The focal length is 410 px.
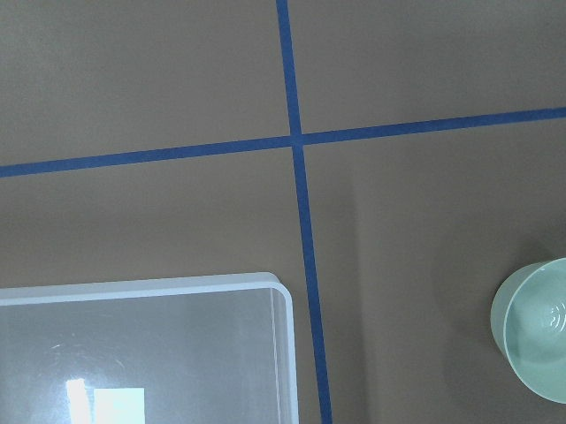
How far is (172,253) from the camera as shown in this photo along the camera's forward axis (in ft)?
1.21

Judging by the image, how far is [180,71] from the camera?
1.198ft

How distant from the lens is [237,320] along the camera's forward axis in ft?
1.21

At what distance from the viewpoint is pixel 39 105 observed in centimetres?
36.5

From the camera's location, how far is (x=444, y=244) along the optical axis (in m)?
0.37

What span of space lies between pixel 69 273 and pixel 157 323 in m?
0.09

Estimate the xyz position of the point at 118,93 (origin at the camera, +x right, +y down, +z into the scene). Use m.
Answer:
(-0.147, -0.108, 0.365)

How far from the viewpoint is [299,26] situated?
365mm

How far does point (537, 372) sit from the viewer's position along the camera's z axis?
362 mm

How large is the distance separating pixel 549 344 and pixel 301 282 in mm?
231

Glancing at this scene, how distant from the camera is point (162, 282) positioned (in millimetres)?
353

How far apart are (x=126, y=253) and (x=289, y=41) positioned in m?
0.24

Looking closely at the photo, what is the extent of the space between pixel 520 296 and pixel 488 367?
70 millimetres

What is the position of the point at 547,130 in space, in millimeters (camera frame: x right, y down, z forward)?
(237, -76, 367)

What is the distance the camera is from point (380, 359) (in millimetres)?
370

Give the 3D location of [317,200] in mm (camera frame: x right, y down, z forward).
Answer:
(31, -12, 368)

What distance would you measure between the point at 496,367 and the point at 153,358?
309 millimetres

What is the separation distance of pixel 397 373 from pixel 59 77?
40.2cm
